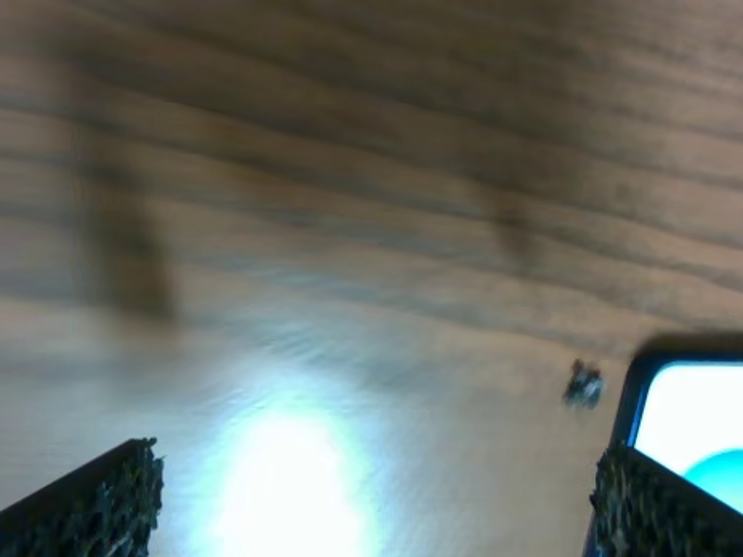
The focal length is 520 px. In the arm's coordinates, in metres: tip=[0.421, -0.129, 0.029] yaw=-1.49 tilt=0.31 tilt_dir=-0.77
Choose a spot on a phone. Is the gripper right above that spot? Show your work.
Phone: at (738, 423)
Spot straight below the gripper: (342, 386)
Gap right in the picture ≈ 0.114 m
Gap up in the picture ≈ -0.016 m
Picture right, in the arm's axes = (cos(yaw), sin(yaw)) = (cos(-1.49), sin(-1.49)) = (0.081, -0.997)
Picture up, in the arm's axes = (-sin(yaw), cos(yaw)) = (0.997, 0.081)
Move = gap right * picture right + gap up * picture up = 0.114 * (0.081, -0.997) + (-0.016) * (0.997, 0.081) = (-0.007, -0.115) m
New position = tip + move = (0.421, -0.129) + (-0.007, -0.115) = (0.414, -0.244) m
Distance to move = sqrt((-0.007)^2 + (-0.115)^2) = 0.115 m
Lined up (within 0.02 m)? 0.115 >= 0.02, so no
